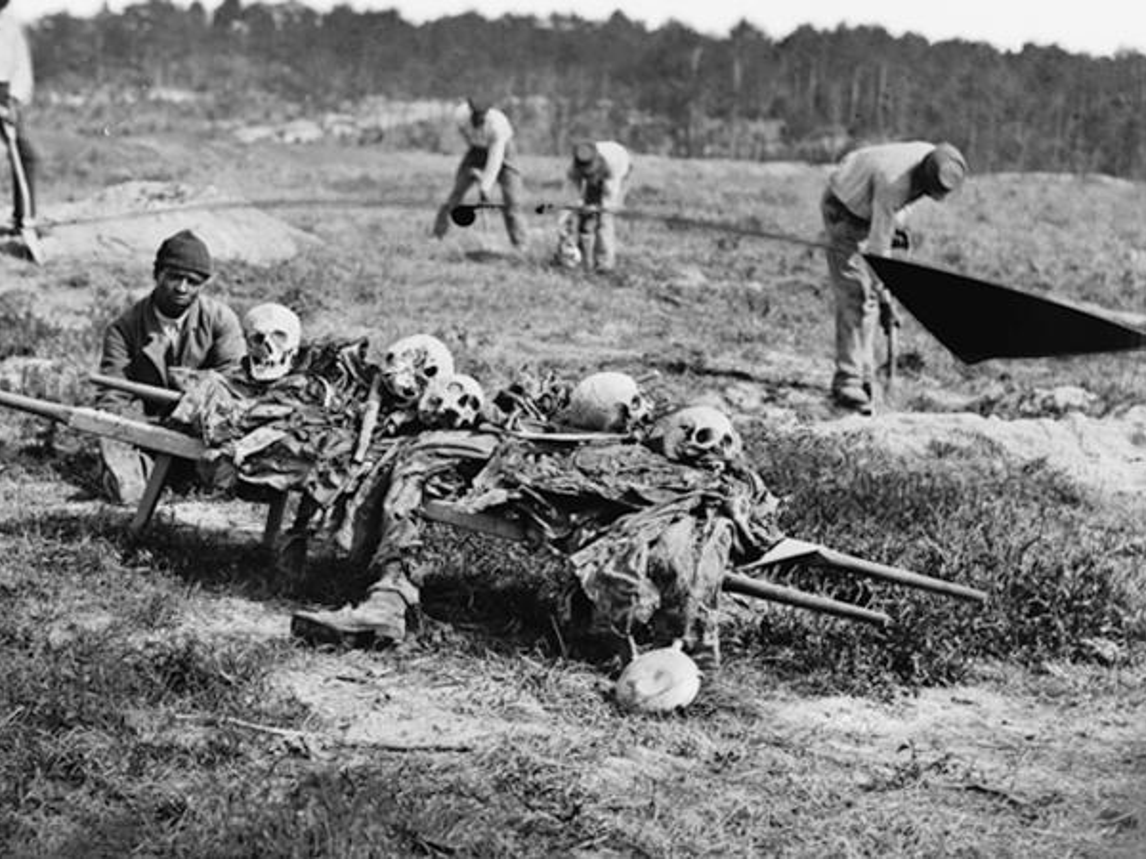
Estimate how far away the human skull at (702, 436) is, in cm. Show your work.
Opposite edges: (650, 436), (742, 441)
True span ~ 33.1 cm
Span in the image = sqrt((742 - 650)**2 + (441 - 436)**2) = 92 px
Focal length ~ 1610 px
Distance from the camera = focal length * true span / span in the image = 1610 * 33.1 / 92 = 579.2 cm
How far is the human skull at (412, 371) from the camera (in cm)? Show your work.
Opposite edges: (381, 387), (445, 343)
True span ~ 30.3 cm
Span in the image = sqrt((445 - 381)**2 + (387 - 343)**2) = 78 px
Distance from the camera = focal length * true span / span in the image = 1610 * 30.3 / 78 = 625.4 cm
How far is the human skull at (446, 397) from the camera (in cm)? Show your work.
Opposite edges: (418, 403), (485, 403)
True span ~ 25.5 cm
Span in the image = 485 - 418 = 67 px
Distance from the camera = focal length * true span / span in the image = 1610 * 25.5 / 67 = 612.8 cm
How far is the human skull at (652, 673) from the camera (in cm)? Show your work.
Opposite edges: (613, 685), (701, 685)
True span ~ 28.6 cm
Span in the image = 701 - 613 = 88 px
Distance from the camera = focal length * true span / span in the image = 1610 * 28.6 / 88 = 523.2 cm
